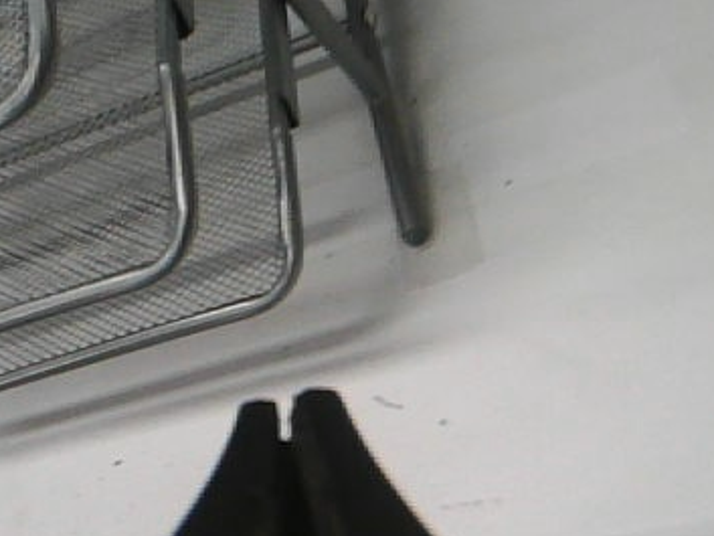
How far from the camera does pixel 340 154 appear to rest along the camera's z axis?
385 millimetres

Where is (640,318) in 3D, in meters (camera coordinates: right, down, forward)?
(0.086, 0.015, 0.315)

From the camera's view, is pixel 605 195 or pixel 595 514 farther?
pixel 605 195

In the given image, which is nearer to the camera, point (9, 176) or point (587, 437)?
point (587, 437)

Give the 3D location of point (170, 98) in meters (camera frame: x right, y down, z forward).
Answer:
(-0.049, -0.045, 0.257)

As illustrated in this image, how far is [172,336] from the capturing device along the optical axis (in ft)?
1.111

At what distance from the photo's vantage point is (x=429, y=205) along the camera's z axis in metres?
0.360

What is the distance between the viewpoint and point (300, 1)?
322 millimetres

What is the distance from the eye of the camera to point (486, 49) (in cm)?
36.9

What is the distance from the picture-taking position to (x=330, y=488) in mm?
90

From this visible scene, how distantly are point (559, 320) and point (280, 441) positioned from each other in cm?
23.7

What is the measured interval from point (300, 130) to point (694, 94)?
0.486 feet

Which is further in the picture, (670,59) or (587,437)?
(670,59)

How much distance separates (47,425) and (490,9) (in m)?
0.244

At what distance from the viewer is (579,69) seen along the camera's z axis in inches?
13.78

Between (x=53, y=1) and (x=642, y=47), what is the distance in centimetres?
20.4

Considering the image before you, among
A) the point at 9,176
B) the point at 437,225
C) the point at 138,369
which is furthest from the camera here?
the point at 9,176

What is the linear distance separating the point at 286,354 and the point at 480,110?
0.114 m

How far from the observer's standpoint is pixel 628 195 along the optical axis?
12.93 inches

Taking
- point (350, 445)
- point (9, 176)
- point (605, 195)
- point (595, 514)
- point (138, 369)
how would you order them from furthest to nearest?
point (9, 176)
point (138, 369)
point (605, 195)
point (595, 514)
point (350, 445)

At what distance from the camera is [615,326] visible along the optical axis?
1.042 feet

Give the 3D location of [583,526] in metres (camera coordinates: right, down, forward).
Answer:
(0.066, 0.075, 0.305)

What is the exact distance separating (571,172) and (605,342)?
5.9cm
